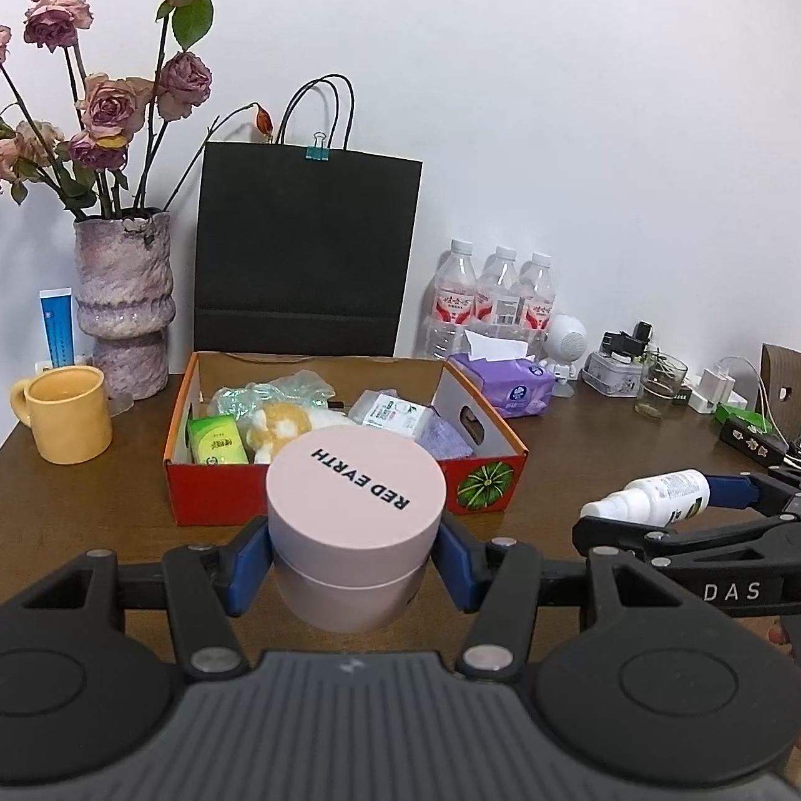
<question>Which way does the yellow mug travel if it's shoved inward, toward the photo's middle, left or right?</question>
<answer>right</answer>
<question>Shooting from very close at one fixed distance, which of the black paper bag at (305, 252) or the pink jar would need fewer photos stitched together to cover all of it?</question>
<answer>the pink jar</answer>
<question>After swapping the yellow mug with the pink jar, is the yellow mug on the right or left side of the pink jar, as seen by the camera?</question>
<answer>right</answer>
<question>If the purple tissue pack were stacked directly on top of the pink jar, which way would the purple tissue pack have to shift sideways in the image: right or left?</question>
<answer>left</answer>
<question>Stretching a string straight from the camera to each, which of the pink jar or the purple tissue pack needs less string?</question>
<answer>the pink jar</answer>
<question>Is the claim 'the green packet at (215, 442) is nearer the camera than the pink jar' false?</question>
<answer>yes</answer>
